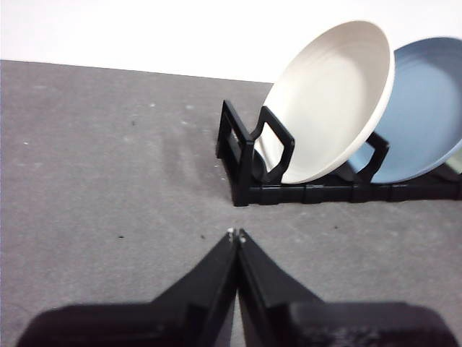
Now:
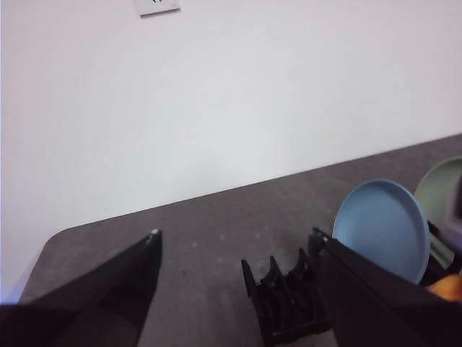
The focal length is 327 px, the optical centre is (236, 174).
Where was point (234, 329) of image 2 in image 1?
[195, 180]
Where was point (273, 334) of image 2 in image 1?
[252, 186]
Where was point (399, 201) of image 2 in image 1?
[442, 66]
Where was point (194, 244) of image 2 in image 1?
[152, 104]
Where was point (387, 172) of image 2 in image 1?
hidden
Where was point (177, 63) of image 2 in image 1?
out of view
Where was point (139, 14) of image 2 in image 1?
out of view
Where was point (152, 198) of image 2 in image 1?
[104, 54]
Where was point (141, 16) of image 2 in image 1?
out of view
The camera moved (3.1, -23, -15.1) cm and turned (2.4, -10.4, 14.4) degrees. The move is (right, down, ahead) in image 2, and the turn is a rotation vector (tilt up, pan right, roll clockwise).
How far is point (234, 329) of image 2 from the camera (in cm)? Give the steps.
In image 1: (195, 180)
Lens distortion: small
Without the rotation = (195, 180) rotated by (-2.4, 10.4, -14.4) degrees = (258, 196)
Shift in y = 196 − 329 = -133 px
Pixels from centre = 196 − 174 = 22 px
Depth = (focal length × move down − pixels from centre × move ahead) ÷ shift = (327 × (-23) − 22 × (-15.1)) ÷ (-133) = (-7521 − (-332.2)) ÷ (-133) = -7188.8 ÷ (-133) = 54.1 cm
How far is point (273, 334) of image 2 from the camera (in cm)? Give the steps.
In image 1: (252, 186)
Lens distortion: small
Without the rotation = (252, 186) rotated by (-2.4, 10.4, -14.4) degrees = (317, 188)
Shift in y = 188 − 334 = -146 px
Pixels from centre = 188 − 174 = 14 px
Depth = (focal length × move down − pixels from centre × move ahead) ÷ shift = (327 × (-23) − 14 × (-15.1)) ÷ (-146) = (-7521 − (-211.4)) ÷ (-146) = -7309.6 ÷ (-146) = 50.1 cm
